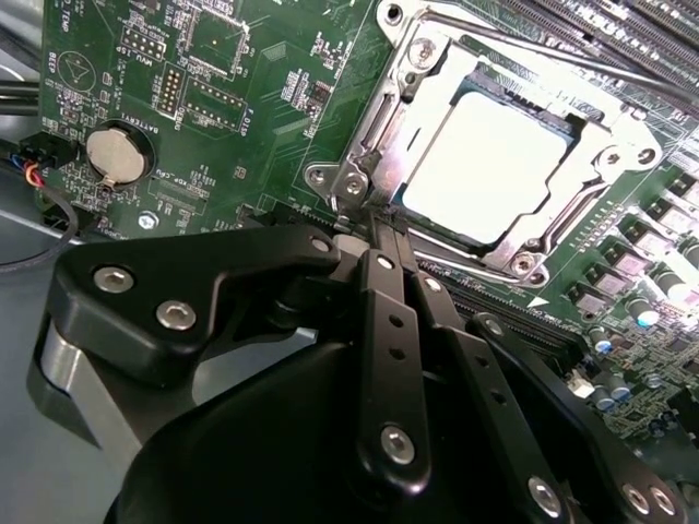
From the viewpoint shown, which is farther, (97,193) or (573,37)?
(97,193)

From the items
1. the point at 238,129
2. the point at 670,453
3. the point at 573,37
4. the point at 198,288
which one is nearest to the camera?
the point at 198,288

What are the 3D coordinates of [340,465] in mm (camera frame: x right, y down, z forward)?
(-1, 31, 64)

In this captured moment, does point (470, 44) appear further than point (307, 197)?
No

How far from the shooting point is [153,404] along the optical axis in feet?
0.220

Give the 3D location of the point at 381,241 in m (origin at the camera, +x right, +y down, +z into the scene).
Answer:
(0.010, -0.005, 0.132)

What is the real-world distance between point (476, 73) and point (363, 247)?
0.061 m

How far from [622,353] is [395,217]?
12.3cm

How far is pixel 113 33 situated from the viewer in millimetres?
132

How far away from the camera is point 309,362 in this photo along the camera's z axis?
82mm

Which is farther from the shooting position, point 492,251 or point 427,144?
point 492,251

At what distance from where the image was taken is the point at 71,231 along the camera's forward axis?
154mm

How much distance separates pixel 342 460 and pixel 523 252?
0.390ft

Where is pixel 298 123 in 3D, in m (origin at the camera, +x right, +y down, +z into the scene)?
(-0.017, -0.045, 0.144)

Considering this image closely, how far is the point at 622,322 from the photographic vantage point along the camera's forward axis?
0.589 ft

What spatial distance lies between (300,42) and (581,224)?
0.115 meters

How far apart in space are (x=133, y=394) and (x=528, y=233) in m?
0.133

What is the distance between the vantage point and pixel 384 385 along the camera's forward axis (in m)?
0.073

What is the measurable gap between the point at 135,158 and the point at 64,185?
0.126 ft

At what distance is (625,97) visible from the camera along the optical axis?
0.429 feet

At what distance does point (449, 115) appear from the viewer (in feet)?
0.431

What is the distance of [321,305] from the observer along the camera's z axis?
0.110 m

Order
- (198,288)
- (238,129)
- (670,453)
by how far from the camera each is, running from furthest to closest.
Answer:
(670,453)
(238,129)
(198,288)
